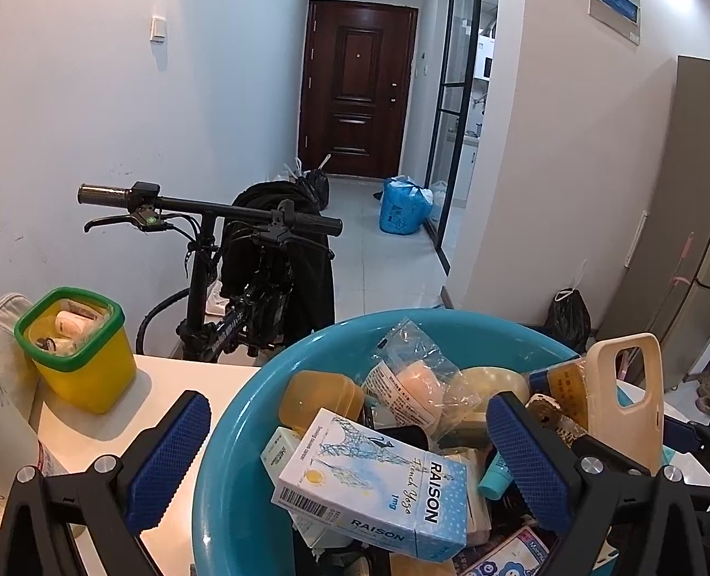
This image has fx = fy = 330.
The surface at (412, 14) has a depth from the camera of 2.68m.
In the depth comparison of the surface at (348, 119) and the surface at (451, 570), the closer one is the surface at (451, 570).
Between the surface at (388, 359) and the surface at (467, 274), the more distant from the lens is the surface at (467, 274).
